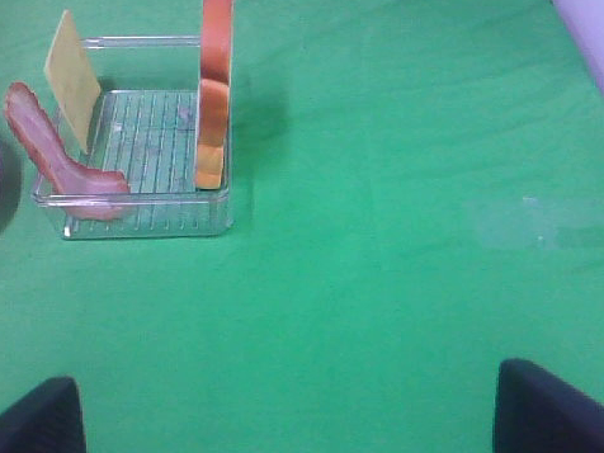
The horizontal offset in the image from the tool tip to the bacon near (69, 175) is 5.6 inches left.
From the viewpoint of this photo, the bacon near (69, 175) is 17.7 inches away.
